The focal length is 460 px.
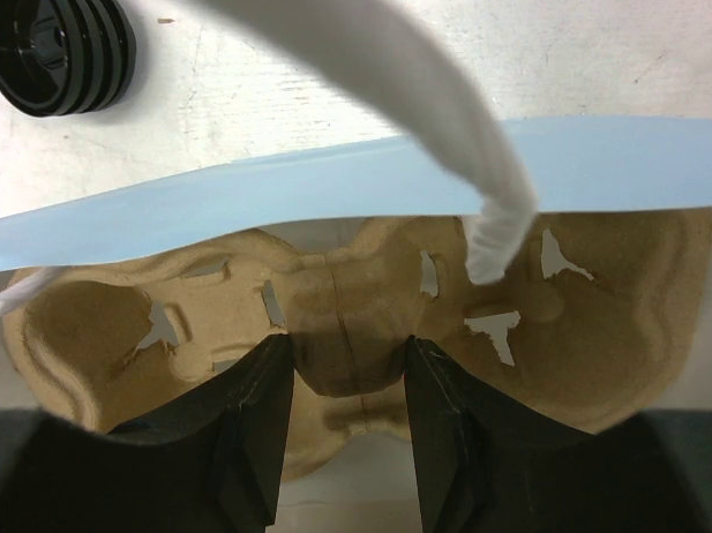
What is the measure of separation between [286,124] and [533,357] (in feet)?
0.789

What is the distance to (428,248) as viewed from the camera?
0.530 ft

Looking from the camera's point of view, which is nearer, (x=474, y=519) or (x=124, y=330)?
(x=474, y=519)

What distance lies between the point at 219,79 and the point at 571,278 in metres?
0.278

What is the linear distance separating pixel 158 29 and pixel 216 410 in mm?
333

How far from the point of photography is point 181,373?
0.578 feet

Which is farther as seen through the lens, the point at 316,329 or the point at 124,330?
the point at 124,330

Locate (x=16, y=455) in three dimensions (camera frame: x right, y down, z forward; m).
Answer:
(-0.023, 0.013, 0.030)

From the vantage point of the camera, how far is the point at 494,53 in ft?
0.976

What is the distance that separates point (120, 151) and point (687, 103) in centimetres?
40.1

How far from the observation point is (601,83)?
29.3cm

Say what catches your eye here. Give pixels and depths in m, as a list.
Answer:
- brown cup tray (613, 339): 0.150 m

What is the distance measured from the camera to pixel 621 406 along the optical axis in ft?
0.478

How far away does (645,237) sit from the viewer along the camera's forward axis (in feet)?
0.451

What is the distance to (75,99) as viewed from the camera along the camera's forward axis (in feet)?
0.956

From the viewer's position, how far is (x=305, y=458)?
0.158 meters

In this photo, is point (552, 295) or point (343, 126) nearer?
point (552, 295)

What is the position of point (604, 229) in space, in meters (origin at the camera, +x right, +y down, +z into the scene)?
(0.080, -0.012, 0.147)
